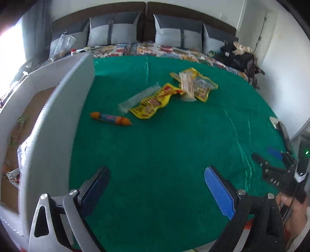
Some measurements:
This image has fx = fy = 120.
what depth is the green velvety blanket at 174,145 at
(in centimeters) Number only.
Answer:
22.9
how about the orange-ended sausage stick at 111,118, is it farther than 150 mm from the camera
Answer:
yes
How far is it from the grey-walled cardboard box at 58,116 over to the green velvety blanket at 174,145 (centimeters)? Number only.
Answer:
22.1
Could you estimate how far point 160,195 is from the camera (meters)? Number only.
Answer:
0.170
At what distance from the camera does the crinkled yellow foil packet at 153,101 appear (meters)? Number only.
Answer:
0.270
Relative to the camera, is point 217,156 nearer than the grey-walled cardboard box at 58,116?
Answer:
no
